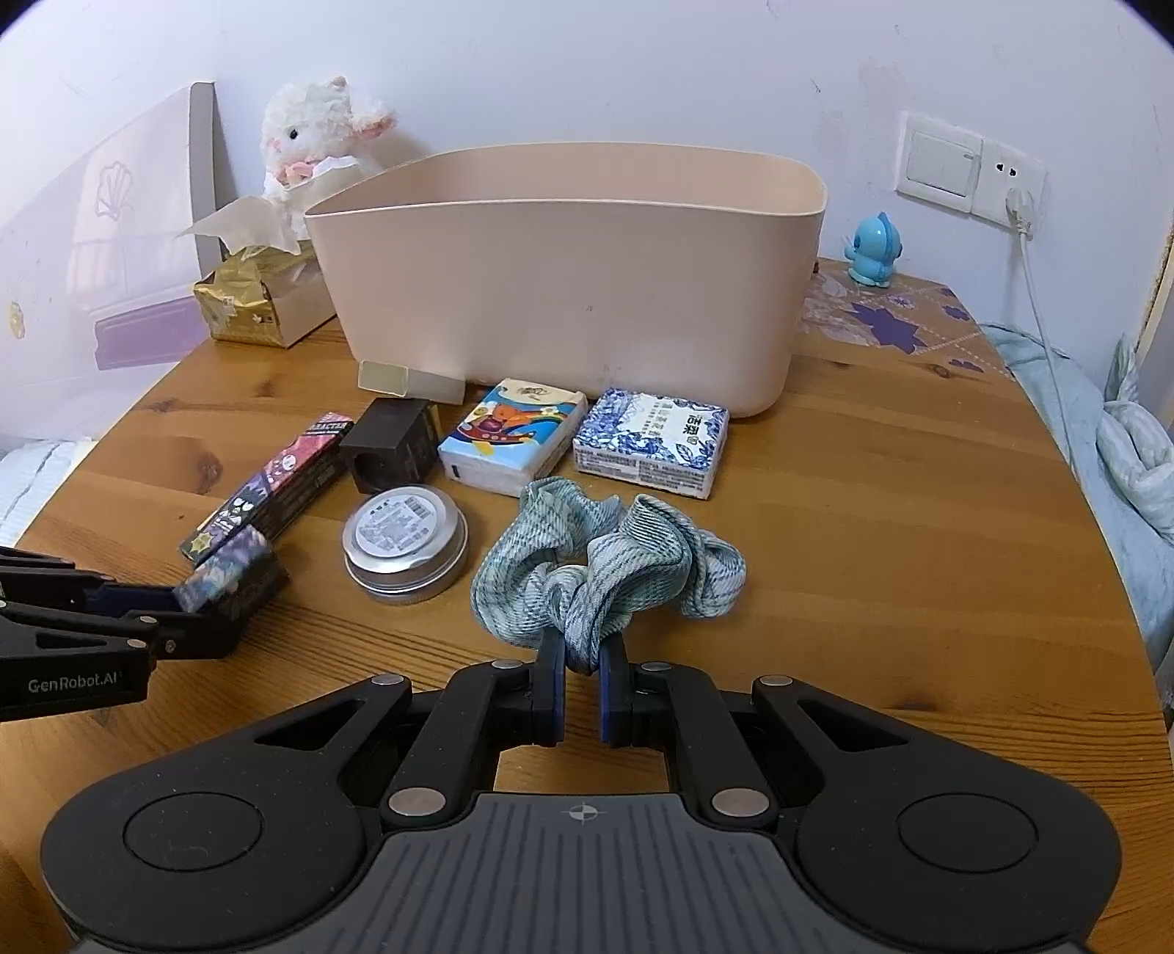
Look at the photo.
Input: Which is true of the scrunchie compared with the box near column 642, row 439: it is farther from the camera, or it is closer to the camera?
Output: Closer
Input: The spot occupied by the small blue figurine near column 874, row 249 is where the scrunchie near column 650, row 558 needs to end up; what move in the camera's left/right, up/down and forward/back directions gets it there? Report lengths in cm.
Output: Right 25.0 cm, up 25.3 cm, forward 27.4 cm
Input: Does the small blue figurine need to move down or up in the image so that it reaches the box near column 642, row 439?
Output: Down
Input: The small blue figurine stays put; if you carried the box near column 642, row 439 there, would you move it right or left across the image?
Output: Right
